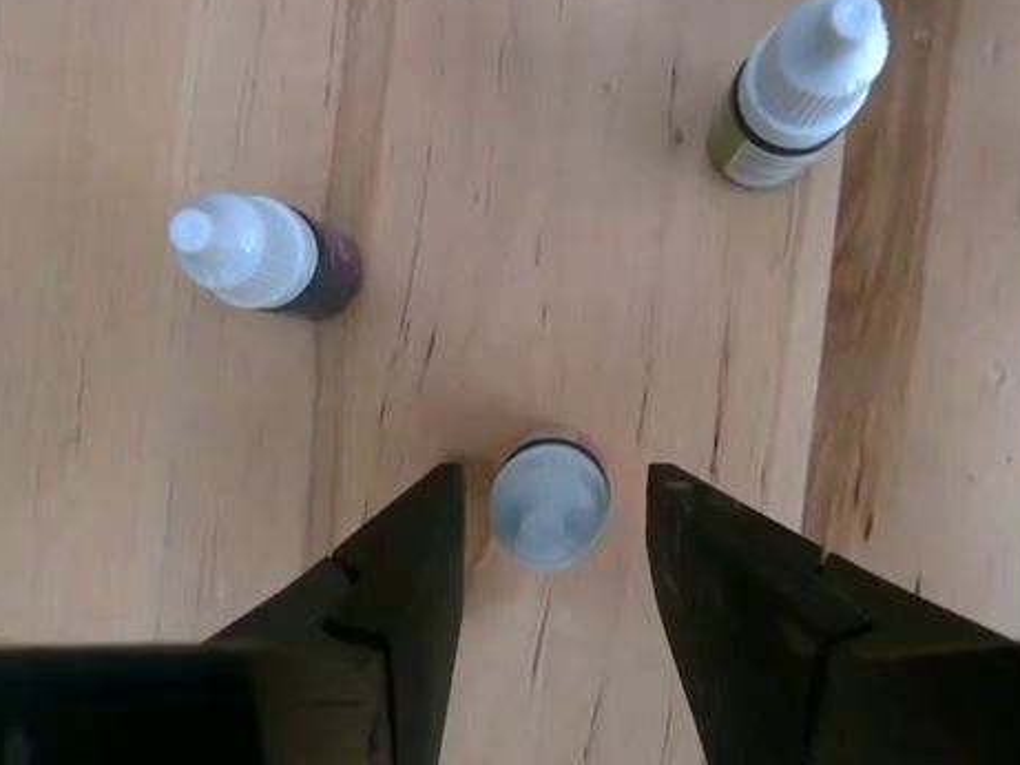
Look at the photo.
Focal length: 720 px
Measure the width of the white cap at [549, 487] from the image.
18mm
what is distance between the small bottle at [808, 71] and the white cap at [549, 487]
65mm
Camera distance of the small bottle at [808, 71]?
94mm
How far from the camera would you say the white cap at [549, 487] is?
101mm
